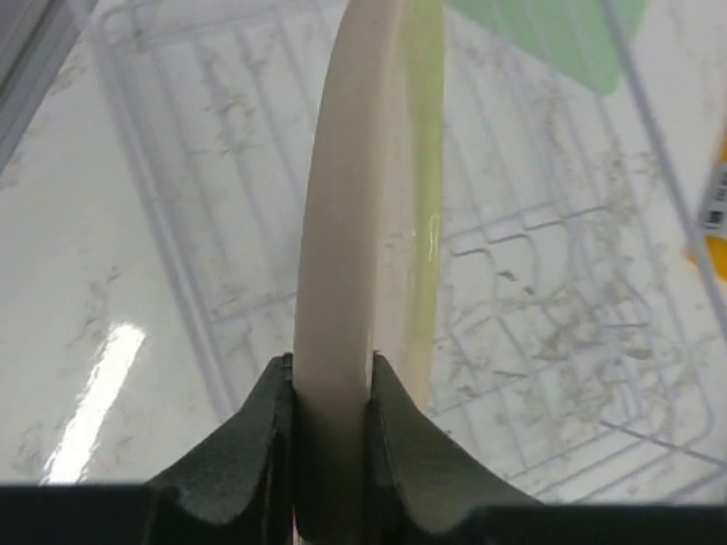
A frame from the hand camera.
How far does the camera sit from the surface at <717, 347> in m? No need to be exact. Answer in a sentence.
I'd estimate 0.53 metres.

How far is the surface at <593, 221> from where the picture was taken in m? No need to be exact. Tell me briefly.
Depth: 0.51 metres.

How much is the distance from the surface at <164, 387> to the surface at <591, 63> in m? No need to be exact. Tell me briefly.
Approximately 0.42 metres.

